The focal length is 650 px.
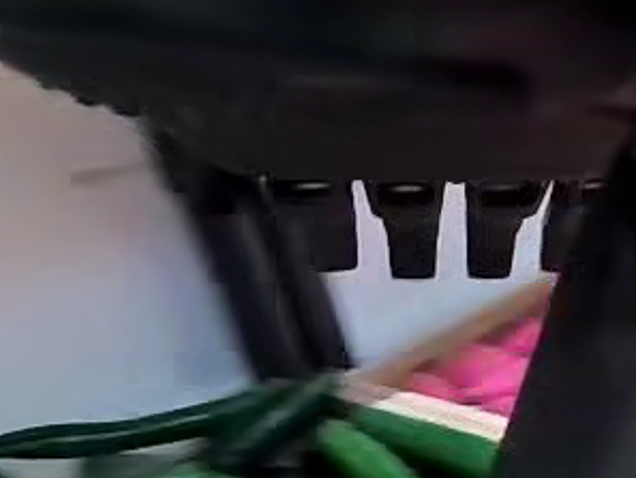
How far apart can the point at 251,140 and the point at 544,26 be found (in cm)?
3.9

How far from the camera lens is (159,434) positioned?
0.527 metres

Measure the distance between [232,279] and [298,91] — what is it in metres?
0.592

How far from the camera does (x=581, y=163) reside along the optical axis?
68 mm

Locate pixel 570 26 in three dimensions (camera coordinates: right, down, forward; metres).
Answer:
(0.019, -0.016, 0.050)

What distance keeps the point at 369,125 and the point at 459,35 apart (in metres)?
0.019

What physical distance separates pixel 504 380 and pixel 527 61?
48.5cm

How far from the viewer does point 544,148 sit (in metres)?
0.067

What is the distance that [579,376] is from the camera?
5.4 cm

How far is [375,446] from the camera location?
42.9cm

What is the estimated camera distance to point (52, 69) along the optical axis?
2.70 inches

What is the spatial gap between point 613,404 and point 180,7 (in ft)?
0.152

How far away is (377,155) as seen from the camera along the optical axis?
80 millimetres

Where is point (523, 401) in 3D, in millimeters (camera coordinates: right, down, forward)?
(21, 17, 63)

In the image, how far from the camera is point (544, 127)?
6.2 centimetres

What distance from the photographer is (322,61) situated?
0.057m

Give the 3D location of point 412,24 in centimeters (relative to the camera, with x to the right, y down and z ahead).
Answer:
(0.7, -1.6, 5.2)
